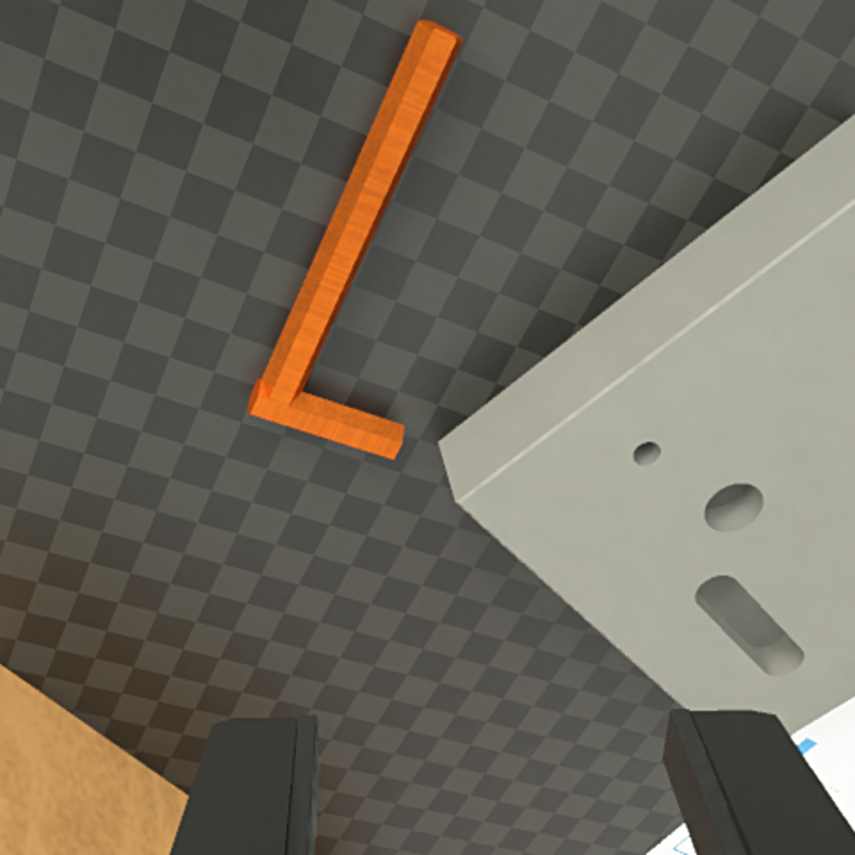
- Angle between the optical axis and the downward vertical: 33 deg
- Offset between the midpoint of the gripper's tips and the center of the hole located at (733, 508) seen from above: 2.9 inches
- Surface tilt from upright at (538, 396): 0 deg
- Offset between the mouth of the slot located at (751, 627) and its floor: 0.3 inches
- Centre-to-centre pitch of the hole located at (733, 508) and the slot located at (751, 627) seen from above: 1.2 inches
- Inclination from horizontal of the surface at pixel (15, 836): 90 deg
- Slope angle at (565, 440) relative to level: 0 deg
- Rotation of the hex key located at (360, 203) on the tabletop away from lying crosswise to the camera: 64 deg
